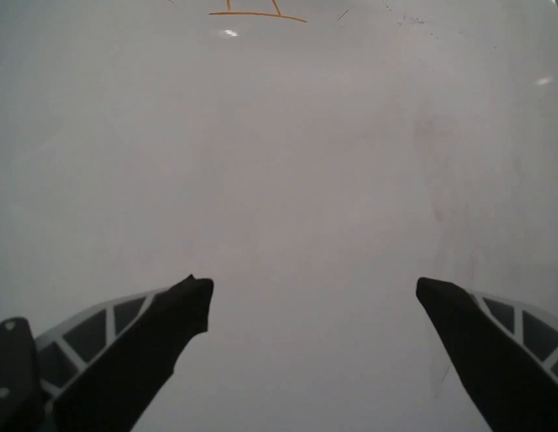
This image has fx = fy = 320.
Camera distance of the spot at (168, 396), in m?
0.25
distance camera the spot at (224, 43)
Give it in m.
0.27
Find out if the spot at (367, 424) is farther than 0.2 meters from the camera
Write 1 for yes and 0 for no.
1
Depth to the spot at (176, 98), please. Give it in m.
0.26
